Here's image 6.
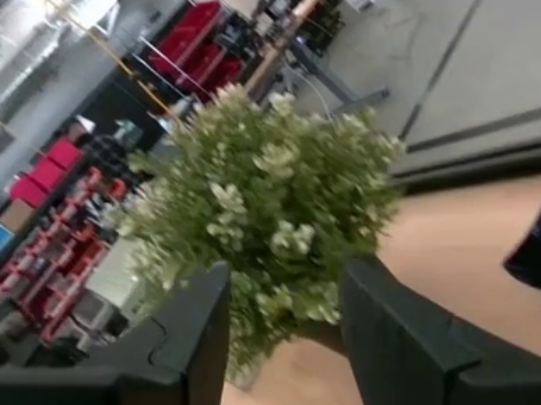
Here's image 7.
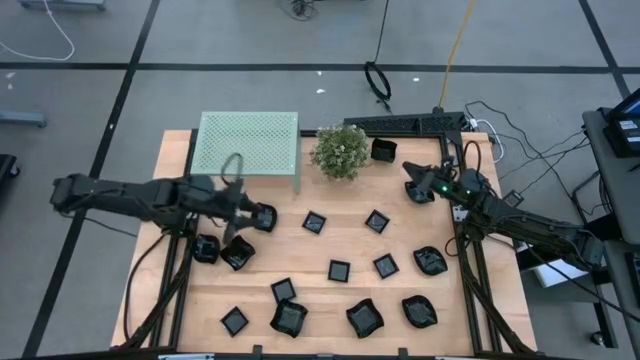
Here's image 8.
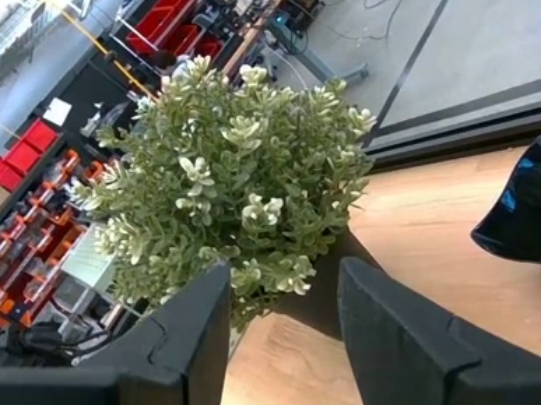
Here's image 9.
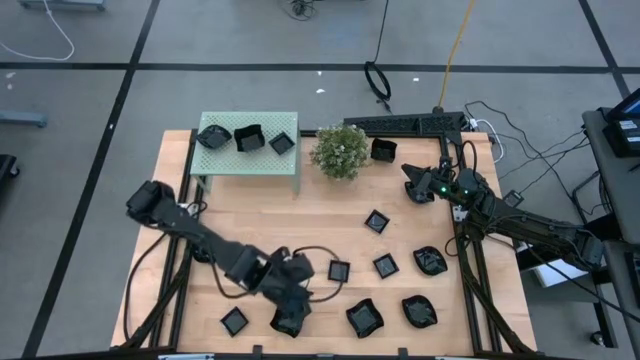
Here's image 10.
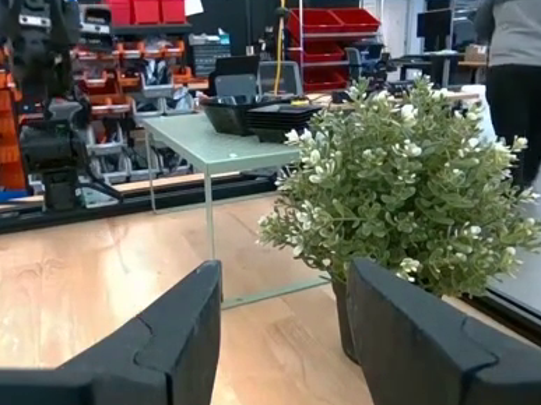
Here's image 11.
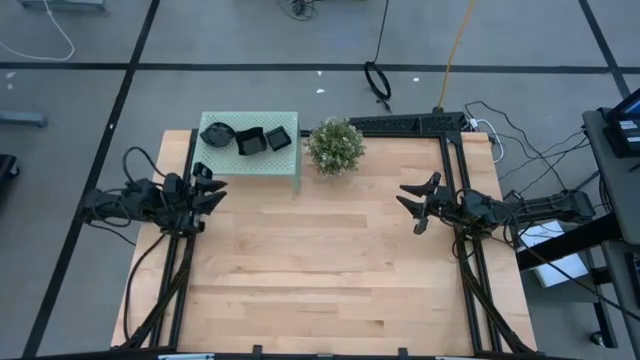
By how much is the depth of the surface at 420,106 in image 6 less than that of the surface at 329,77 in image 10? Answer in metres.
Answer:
1.0
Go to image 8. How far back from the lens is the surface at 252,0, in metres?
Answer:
3.2
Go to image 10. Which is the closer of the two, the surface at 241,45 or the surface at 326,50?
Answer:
surface at 326,50
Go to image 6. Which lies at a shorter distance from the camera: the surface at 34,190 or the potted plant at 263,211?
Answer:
potted plant at 263,211
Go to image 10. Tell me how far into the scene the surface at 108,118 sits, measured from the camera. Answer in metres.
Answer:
2.2
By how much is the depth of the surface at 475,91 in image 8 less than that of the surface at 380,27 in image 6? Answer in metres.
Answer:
1.9
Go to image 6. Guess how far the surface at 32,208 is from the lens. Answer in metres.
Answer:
2.1
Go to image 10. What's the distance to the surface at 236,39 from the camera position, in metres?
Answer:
4.3
